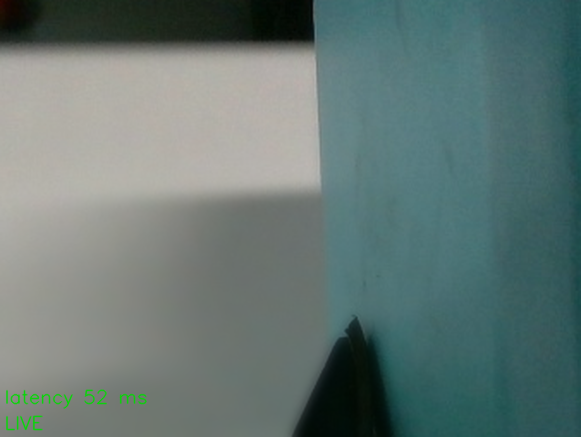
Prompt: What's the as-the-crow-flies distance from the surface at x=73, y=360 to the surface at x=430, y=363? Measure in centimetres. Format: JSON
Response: {"result_cm": 22.5}

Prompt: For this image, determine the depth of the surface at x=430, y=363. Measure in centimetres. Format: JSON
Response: {"result_cm": 7.2}

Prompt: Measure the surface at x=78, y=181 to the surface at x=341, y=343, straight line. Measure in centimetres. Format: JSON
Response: {"result_cm": 21.2}

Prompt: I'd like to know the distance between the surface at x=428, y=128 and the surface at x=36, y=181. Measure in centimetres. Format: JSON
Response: {"result_cm": 24.2}

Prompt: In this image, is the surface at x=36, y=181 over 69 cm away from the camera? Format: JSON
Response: {"result": false}

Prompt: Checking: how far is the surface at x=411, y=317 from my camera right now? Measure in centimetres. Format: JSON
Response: {"result_cm": 7.9}

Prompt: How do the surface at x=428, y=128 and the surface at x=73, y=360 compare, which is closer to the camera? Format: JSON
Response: {"result": "surface at x=428, y=128"}

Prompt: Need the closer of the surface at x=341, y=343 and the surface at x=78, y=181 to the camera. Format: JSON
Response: {"result": "surface at x=341, y=343"}

